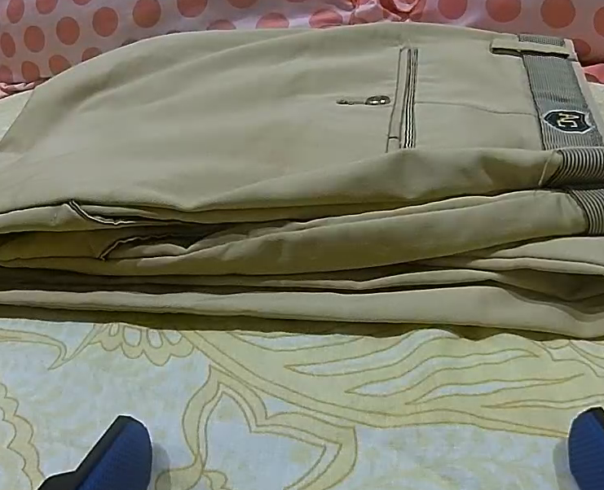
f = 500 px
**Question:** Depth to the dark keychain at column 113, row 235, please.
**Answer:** I can't answer that: there isn't a dark keychain in the photo.

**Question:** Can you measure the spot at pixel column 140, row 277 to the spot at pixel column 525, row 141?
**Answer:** 6.9 inches.

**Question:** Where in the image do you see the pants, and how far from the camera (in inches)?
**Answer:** column 265, row 203, 6.1 inches

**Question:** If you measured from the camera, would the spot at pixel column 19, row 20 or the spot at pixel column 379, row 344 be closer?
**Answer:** The spot at pixel column 379, row 344.

